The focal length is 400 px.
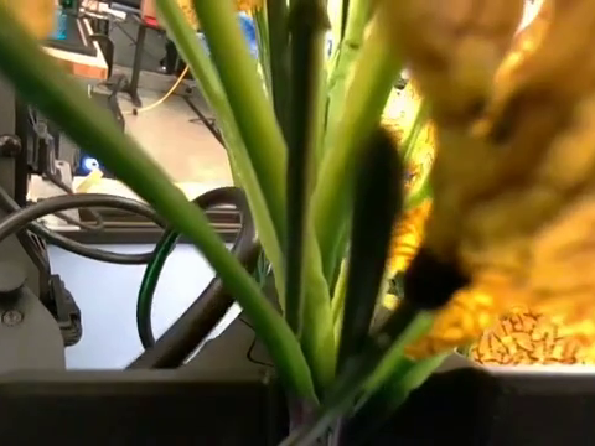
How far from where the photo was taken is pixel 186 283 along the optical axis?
1.566 ft

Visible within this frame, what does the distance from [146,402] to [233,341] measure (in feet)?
0.107

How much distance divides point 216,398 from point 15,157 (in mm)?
209

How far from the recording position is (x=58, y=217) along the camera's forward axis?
0.469 m

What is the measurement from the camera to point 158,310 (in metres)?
0.421

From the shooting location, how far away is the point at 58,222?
46.4cm

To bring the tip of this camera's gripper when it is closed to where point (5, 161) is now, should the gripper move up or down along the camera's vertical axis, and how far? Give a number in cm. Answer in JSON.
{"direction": "up", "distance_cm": 4.7}

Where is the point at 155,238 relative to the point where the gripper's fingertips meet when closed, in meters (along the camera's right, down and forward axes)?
(-0.193, 0.003, 0.416)

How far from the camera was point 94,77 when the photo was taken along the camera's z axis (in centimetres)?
128.2

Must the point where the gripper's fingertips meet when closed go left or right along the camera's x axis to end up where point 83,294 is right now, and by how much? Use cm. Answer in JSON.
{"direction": "left", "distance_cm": 22.7}

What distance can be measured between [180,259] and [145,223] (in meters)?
0.074

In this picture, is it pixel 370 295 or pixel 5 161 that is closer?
pixel 370 295

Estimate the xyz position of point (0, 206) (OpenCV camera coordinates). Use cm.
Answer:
(-14.6, -0.8, 18.8)

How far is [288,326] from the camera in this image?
71 millimetres

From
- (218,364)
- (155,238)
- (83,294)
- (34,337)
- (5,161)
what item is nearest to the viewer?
(218,364)

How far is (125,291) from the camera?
42.9 centimetres

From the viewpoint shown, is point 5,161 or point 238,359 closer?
point 238,359

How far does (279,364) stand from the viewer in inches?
2.39

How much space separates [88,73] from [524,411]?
150.8cm

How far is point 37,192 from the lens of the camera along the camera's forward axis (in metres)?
0.497

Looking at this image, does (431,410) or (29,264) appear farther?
(29,264)

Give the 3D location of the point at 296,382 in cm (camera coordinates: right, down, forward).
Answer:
(0.0, 2.6, 6.6)

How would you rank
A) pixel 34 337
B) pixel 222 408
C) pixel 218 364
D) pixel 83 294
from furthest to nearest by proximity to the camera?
pixel 83 294
pixel 34 337
pixel 218 364
pixel 222 408

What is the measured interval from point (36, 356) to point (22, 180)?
110 mm

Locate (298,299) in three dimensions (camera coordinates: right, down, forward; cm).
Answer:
(0.0, 1.4, 7.2)

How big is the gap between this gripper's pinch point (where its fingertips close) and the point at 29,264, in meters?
0.166

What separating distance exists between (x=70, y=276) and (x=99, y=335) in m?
0.093
